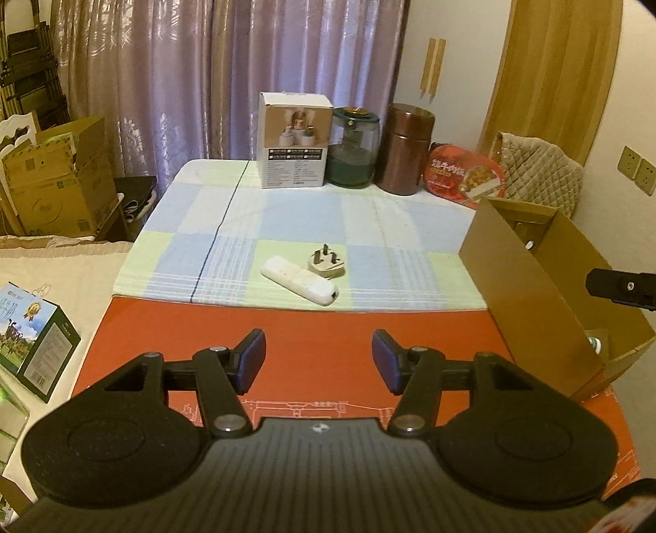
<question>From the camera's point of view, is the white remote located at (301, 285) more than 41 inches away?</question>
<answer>No.</answer>
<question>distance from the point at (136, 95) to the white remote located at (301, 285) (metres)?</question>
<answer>1.516 metres.</answer>
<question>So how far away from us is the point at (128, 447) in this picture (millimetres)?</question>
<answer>45 millimetres.</answer>
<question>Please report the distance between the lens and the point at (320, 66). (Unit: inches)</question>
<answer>49.4 inches.</answer>
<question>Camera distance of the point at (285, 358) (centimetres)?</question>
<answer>35.0 centimetres.</answer>
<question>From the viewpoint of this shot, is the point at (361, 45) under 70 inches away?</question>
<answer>Yes.</answer>
